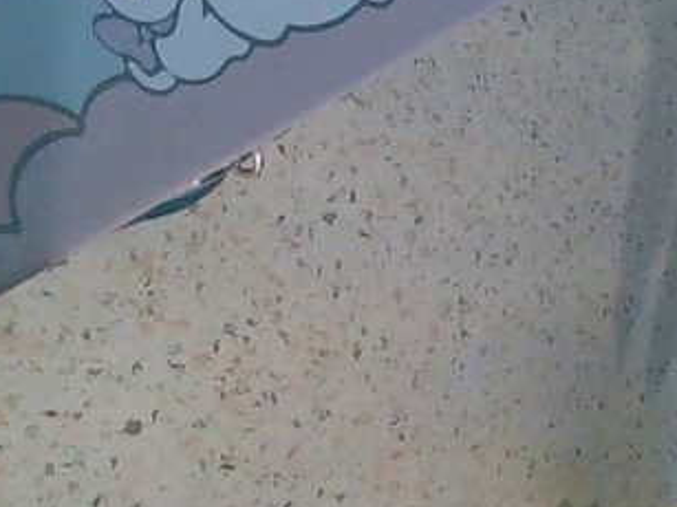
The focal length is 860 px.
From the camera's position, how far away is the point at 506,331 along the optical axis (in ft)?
0.849

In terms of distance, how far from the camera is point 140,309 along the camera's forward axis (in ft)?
0.595

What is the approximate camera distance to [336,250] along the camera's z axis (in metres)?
0.217

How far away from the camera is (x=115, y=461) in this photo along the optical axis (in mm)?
175

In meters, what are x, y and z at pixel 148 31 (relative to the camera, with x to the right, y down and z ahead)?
(-0.021, -0.025, 0.102)

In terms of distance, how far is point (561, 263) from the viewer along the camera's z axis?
0.281 meters

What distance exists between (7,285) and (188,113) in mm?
29

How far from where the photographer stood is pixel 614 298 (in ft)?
0.990

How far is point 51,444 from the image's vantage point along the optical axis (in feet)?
0.547

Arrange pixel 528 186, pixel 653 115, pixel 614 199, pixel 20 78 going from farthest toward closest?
pixel 653 115 → pixel 614 199 → pixel 528 186 → pixel 20 78

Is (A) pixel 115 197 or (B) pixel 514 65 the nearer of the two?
(A) pixel 115 197

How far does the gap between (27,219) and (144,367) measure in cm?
9.4

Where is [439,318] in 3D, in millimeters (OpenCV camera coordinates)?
(29, 18, 241)

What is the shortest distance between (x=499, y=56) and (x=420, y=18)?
5.61 inches

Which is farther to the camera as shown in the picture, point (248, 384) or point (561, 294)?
point (561, 294)

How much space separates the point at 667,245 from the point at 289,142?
0.188 metres

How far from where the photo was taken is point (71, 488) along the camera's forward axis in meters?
0.168

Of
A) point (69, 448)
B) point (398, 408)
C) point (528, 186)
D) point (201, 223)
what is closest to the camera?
point (69, 448)

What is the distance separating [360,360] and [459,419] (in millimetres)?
42

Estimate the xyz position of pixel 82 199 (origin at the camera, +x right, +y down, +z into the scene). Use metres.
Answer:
(-0.027, -0.006, 0.095)

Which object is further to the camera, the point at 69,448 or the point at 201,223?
the point at 201,223

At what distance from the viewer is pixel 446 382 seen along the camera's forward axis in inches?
9.43
